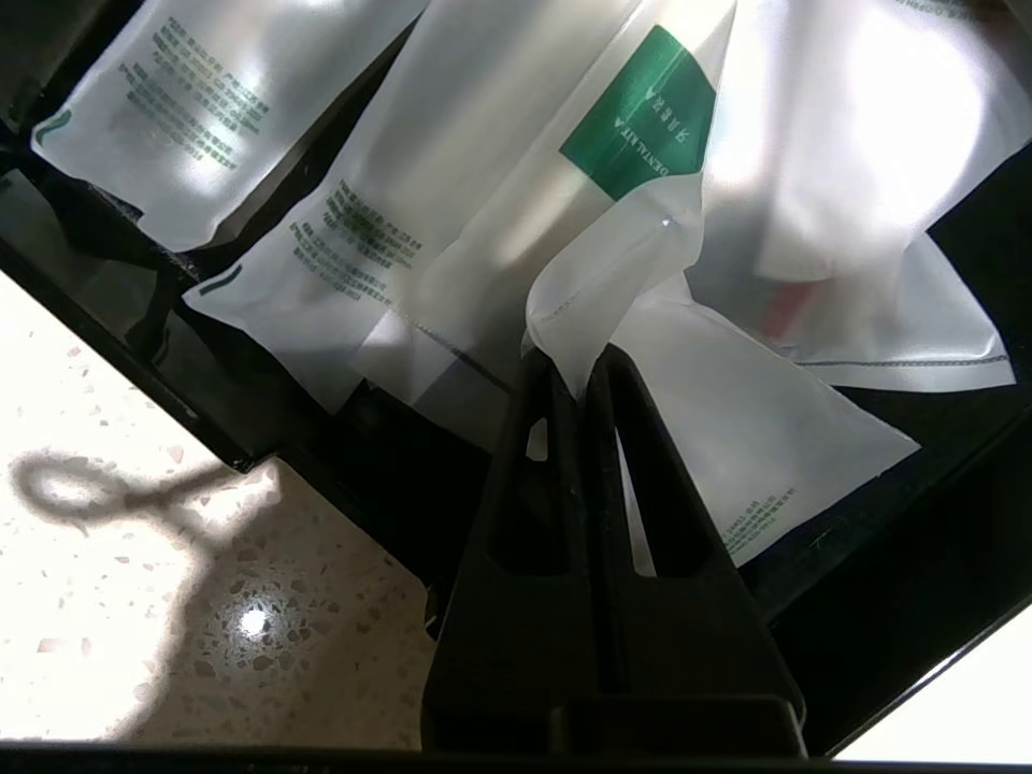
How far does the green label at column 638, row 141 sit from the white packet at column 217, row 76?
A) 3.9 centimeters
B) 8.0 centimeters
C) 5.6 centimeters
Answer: B
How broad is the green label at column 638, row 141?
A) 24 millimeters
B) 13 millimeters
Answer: A
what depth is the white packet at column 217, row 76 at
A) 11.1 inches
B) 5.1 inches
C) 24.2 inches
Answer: B
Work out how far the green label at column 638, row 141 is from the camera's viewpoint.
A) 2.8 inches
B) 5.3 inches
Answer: B
